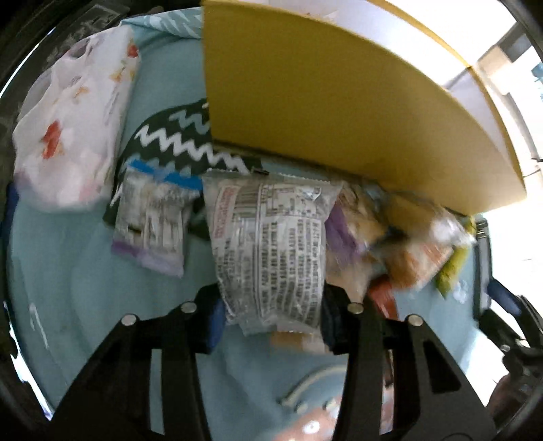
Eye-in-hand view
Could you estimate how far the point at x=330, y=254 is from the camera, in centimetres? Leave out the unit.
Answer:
13.4
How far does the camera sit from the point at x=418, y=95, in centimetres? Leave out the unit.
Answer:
6.6
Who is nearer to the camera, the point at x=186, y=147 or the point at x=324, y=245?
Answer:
point at x=324, y=245
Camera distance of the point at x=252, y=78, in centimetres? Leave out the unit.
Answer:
8.3
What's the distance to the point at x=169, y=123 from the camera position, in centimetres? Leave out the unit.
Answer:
15.0
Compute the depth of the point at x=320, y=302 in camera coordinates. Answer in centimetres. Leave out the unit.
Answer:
8.9
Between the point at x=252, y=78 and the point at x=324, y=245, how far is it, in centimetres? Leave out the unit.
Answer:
8.6
